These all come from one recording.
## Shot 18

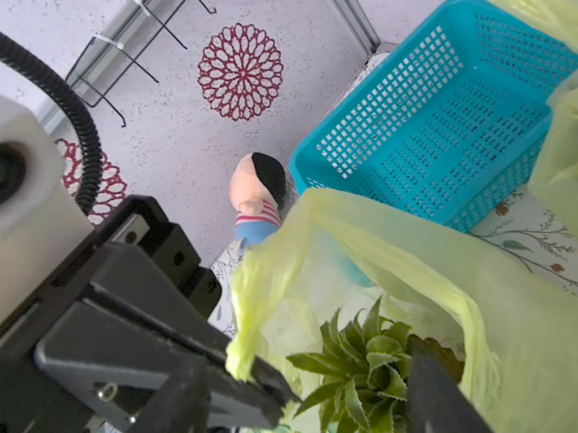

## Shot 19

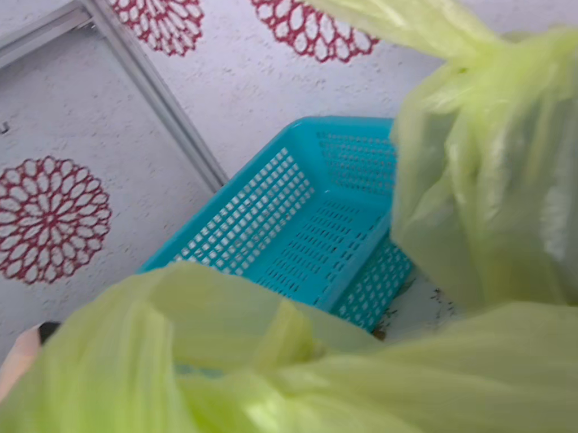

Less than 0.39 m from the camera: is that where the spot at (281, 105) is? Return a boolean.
false
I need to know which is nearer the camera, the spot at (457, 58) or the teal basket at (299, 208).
spot at (457, 58)
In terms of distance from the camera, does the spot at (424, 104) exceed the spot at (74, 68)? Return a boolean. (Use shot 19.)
false
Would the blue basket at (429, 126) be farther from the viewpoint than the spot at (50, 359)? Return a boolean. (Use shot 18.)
true
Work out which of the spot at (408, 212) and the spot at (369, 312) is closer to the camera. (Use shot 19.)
spot at (408, 212)
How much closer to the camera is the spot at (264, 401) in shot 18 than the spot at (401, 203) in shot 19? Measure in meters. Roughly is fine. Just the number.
0.06
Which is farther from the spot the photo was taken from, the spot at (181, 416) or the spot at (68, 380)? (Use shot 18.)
spot at (68, 380)
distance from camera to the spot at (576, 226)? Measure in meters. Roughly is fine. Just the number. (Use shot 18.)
0.27
